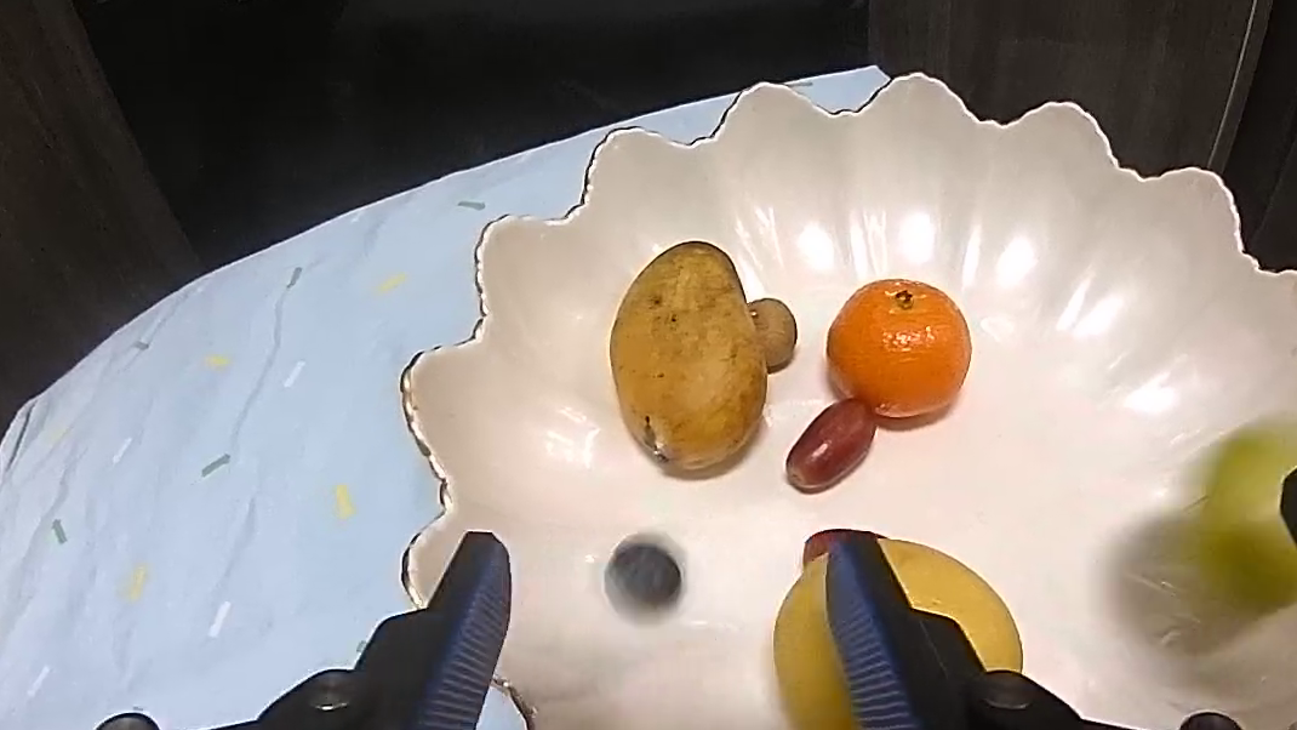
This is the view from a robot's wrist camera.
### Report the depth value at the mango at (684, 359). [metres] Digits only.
0.223

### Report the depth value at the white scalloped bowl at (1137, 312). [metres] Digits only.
0.234

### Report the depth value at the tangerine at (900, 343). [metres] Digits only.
0.221

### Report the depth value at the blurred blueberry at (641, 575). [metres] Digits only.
0.208

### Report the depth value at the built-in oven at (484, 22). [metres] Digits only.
0.451

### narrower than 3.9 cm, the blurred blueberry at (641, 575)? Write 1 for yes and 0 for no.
1

